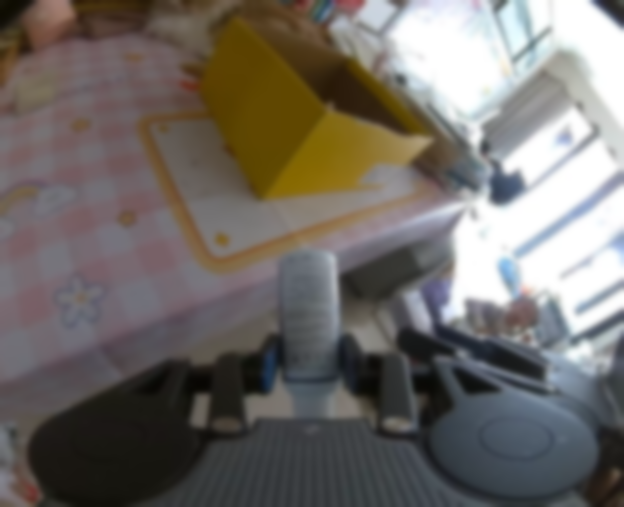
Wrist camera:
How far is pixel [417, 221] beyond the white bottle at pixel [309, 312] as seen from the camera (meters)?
approx. 0.327 meters

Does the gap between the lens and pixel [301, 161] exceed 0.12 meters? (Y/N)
Y

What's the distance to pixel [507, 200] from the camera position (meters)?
approx. 2.282 meters

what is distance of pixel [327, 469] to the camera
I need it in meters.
approx. 0.047 meters

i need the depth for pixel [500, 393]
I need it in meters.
approx. 0.064 meters

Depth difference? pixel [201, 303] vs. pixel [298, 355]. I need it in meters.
approx. 0.073 meters

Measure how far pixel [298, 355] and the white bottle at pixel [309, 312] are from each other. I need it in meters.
approx. 0.020 meters

